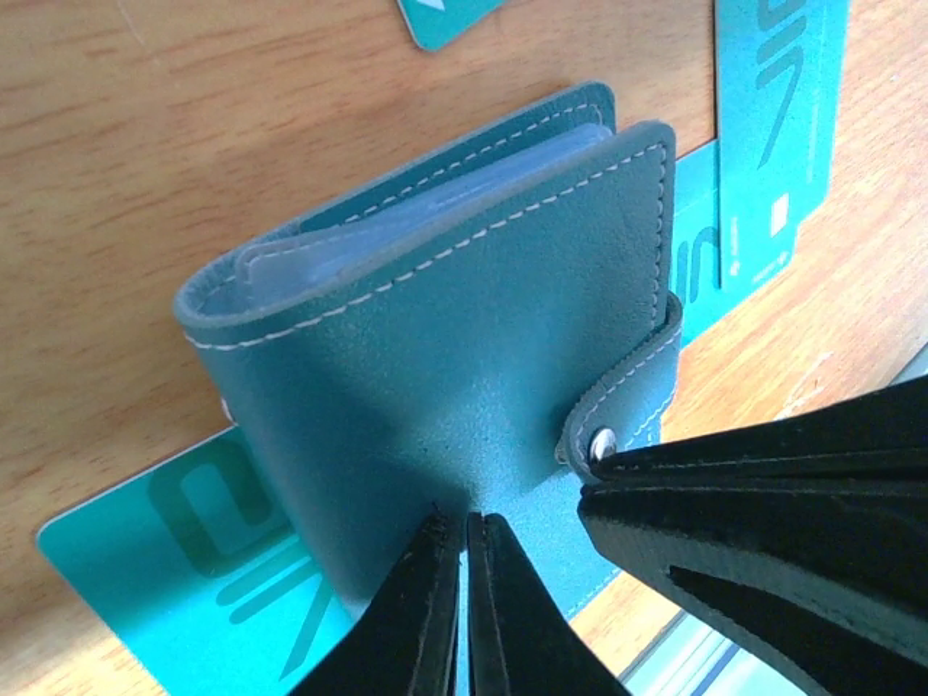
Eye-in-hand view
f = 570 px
What about the teal card at x=437, y=22, within 3.8 centimeters of the jaw tips? True or false? -> false
Please report the distance between the lens and the card holder at x=413, y=355. Tell me briefly. -> 7.3 centimeters or so.
How big is the sideways gap from the hand to the card holder at x=413, y=355, and which way? Tell me briefly. -> About 0.6 centimeters to the left, I think.
wrist camera: gripper needs up or down to point at the card holder at x=413, y=355? Tell me briefly. -> Up, as the camera sees it.
